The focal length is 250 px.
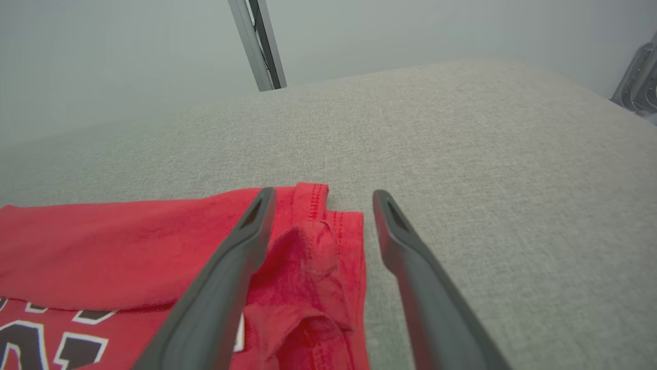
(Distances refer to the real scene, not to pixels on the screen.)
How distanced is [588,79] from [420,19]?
0.53m

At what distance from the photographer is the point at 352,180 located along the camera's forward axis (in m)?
0.19

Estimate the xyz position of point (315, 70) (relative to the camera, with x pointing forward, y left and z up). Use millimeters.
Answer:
(655, 30, 291)

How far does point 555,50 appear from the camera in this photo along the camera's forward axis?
60.9 cm

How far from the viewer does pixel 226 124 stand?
289 millimetres

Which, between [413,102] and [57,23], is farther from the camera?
[57,23]

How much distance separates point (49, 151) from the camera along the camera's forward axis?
33.7 cm

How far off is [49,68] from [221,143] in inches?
29.24

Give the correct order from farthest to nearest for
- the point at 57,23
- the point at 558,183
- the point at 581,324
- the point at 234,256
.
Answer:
the point at 57,23 → the point at 558,183 → the point at 581,324 → the point at 234,256

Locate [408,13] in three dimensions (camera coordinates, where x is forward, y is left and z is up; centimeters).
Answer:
(56.8, -18.8, 38.6)

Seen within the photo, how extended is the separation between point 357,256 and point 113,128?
0.41 metres

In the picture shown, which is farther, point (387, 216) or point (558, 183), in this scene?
point (558, 183)

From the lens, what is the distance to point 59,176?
266mm

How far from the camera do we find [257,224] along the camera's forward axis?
0.09 metres

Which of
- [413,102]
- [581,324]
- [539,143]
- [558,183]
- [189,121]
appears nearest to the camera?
[581,324]

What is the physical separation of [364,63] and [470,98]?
445 mm

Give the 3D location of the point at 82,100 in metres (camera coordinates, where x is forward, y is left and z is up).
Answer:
(0.666, 0.676, 0.224)

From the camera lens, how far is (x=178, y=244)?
0.16m

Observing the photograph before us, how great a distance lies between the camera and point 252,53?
2.037ft

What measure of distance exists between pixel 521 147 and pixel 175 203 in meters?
0.26

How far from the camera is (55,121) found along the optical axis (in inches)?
27.52

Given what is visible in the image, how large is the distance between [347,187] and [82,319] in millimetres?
177

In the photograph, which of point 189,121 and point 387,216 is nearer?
point 387,216
